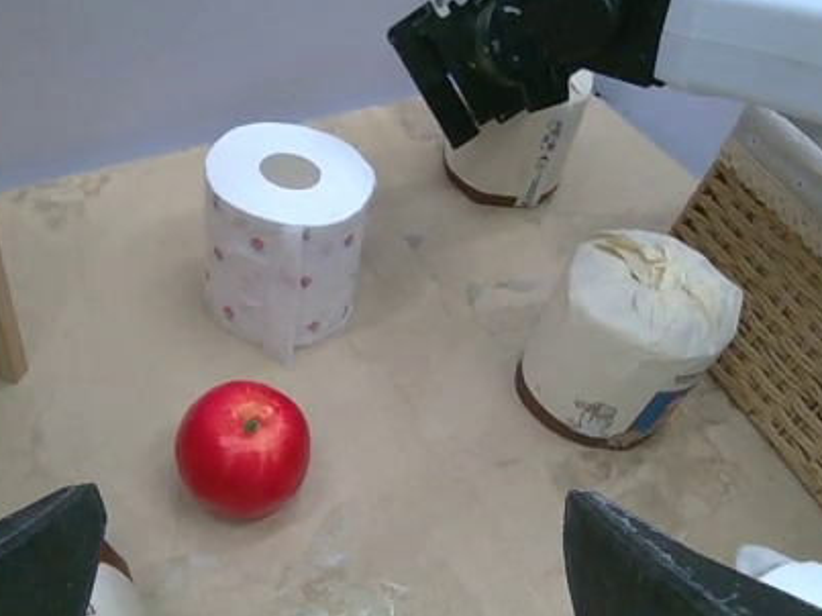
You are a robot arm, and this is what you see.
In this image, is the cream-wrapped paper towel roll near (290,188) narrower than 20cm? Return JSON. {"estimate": true}
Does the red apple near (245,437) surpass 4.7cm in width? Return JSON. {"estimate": true}
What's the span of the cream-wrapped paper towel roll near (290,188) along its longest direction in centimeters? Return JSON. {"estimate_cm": 15.1}
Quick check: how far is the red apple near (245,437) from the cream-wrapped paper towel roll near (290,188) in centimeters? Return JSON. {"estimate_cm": 18.3}
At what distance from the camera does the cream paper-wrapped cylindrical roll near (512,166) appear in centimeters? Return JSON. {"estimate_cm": 66.7}
